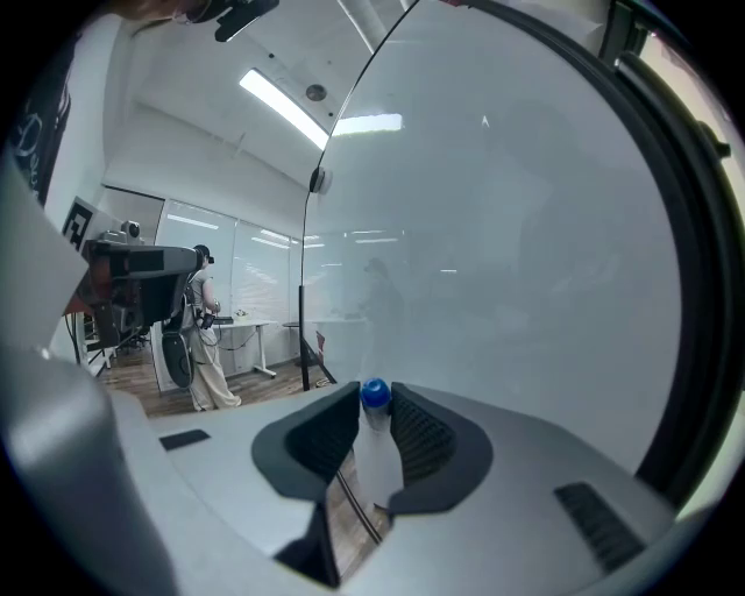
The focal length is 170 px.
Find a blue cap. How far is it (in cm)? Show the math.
Position in the image: (376, 396)
Edge pixels: (375, 377), (375, 408)
Size in the image = 408 - 377 = 31 px
True size: about 1.5 cm
Depth = focal length * true size / size in the image = 170 * 1.5 / 31 = 8.2 cm
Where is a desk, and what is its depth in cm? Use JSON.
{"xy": [262, 325], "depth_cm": 225.9}
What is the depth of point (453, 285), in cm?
13.2
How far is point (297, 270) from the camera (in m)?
3.186
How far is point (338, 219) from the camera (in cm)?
40.3
